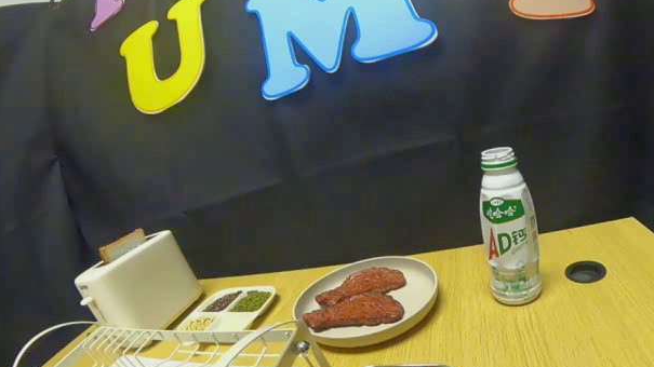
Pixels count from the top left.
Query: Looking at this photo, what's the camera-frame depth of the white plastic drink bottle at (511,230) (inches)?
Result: 12.2 inches
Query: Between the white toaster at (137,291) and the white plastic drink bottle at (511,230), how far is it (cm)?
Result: 56.6 centimetres
